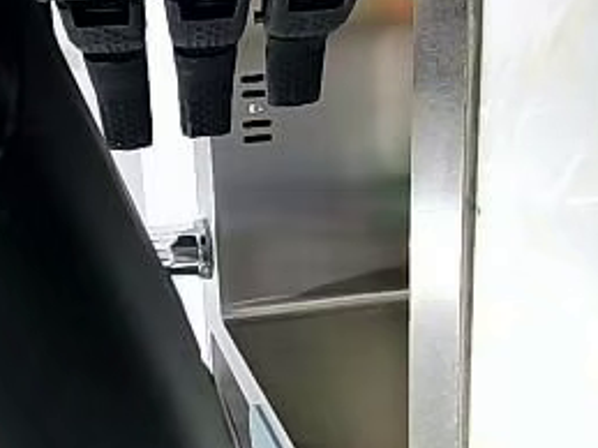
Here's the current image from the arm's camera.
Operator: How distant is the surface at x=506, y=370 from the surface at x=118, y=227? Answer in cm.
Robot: 14.1 centimetres
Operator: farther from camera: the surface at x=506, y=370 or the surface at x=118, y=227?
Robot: the surface at x=506, y=370
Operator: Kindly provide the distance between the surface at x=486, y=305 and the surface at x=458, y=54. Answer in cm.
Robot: 6.2 centimetres
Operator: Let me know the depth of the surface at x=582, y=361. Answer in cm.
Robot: 15.7 centimetres
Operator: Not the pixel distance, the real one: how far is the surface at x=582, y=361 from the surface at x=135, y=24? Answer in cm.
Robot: 11.2 centimetres
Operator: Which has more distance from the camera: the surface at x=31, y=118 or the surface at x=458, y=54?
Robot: the surface at x=458, y=54
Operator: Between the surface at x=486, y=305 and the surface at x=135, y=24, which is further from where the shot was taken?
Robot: the surface at x=486, y=305
